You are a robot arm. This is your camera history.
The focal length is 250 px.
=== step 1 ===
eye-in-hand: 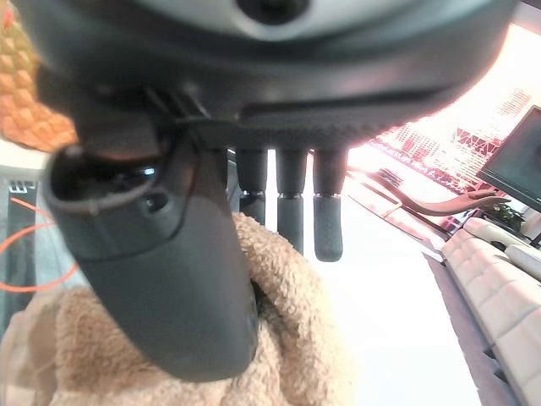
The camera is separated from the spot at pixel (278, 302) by 0.088 meters.
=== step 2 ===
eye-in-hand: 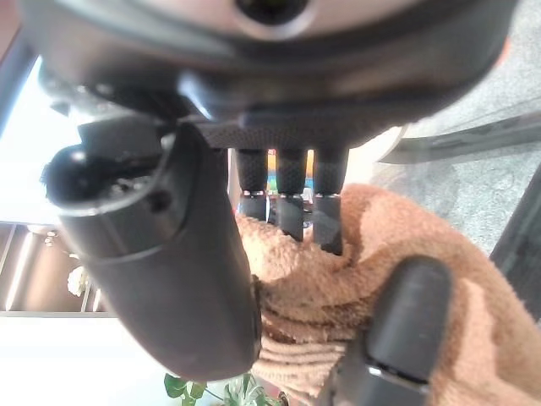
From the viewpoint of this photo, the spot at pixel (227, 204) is 0.062 meters away.
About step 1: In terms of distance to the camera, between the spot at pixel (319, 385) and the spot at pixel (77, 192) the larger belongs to the spot at pixel (319, 385).
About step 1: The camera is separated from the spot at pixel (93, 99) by 0.049 meters.
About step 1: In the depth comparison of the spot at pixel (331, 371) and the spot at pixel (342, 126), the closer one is the spot at pixel (342, 126).
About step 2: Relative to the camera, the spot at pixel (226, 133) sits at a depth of 0.069 meters.
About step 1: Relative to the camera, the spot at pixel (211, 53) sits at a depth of 0.045 meters.
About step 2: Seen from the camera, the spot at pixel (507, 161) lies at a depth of 0.572 meters.
